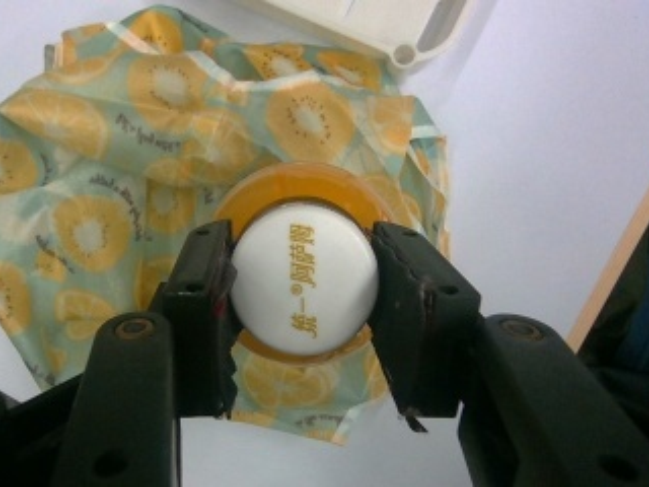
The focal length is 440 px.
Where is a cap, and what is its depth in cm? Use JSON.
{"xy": [305, 289], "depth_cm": 9.3}
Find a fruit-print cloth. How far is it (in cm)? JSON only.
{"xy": [167, 106], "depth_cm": 23.8}
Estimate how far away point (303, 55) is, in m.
0.277
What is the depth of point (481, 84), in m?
0.297
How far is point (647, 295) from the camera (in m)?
0.347
